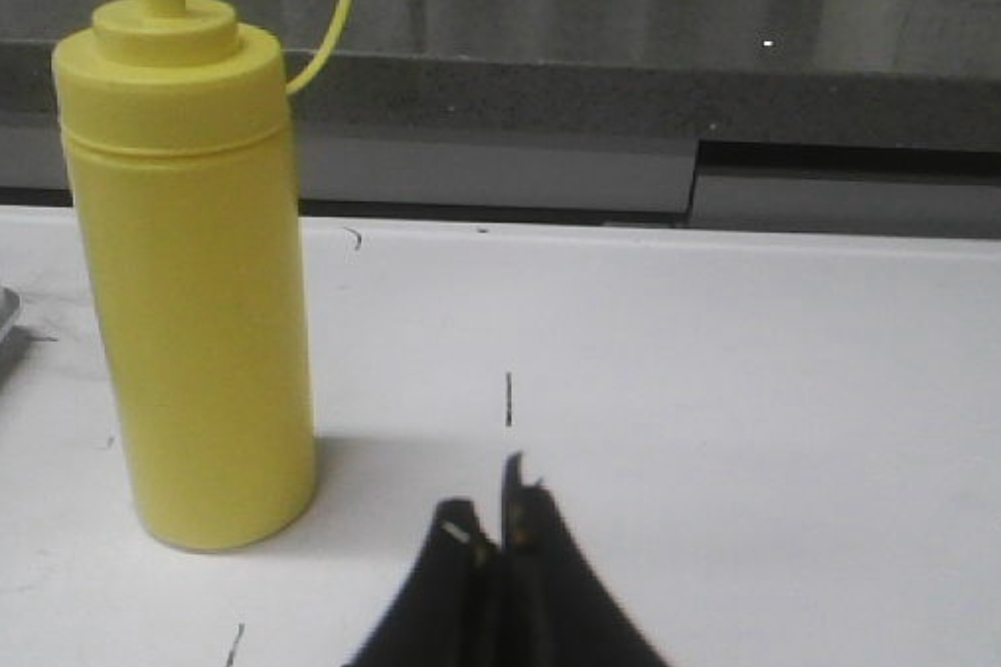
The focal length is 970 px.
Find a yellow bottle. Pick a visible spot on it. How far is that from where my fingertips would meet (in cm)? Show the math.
Where the fingertips would meet: at (504, 571), depth ≈ 11.7 cm
Yellow bottle: at (176, 125), depth ≈ 25.2 cm
Forward = object depth - fingertip depth = 25.2 - 11.7 = 13.5 cm
Right of the fingertips ≈ -8.1 cm
Down from the fingertips ≈ -7.8 cm
Total distance = √(forward² + right² + down²) = √(13.5² + (-8.1)² + (-7.8)²) = 17.6 cm
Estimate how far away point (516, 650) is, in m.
0.089
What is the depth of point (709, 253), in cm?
52.5
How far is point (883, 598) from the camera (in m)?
0.321
